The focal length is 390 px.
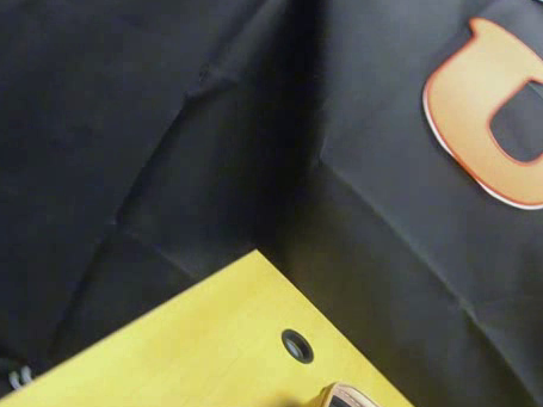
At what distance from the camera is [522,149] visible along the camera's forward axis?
46.7cm

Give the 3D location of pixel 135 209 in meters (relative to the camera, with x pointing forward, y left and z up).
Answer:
(0.571, 0.212, -0.004)

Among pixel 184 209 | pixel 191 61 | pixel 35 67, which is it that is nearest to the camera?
pixel 35 67

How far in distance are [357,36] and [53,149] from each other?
0.446 metres

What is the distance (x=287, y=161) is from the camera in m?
0.537

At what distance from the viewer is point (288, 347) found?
37.4cm

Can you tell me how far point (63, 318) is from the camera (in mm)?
545

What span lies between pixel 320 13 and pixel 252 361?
52.3 cm

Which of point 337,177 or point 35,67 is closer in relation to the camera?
point 35,67

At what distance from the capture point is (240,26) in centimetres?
48.0

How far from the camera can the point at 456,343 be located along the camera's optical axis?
1.583 ft

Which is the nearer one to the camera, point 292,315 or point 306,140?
point 292,315

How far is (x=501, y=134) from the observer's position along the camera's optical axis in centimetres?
47.4

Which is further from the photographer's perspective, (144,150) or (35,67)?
(144,150)

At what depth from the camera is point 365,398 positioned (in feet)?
0.865

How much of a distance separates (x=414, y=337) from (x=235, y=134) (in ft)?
1.393

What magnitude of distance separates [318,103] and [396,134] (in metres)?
0.117

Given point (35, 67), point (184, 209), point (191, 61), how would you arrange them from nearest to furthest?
point (35, 67), point (191, 61), point (184, 209)

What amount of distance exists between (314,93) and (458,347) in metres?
0.466

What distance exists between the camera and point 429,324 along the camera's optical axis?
0.494 m

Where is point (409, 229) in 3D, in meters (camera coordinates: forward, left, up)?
(0.500, -0.191, -0.033)

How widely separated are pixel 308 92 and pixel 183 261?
355mm

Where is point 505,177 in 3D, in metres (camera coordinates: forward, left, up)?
(0.473, -0.333, 0.065)
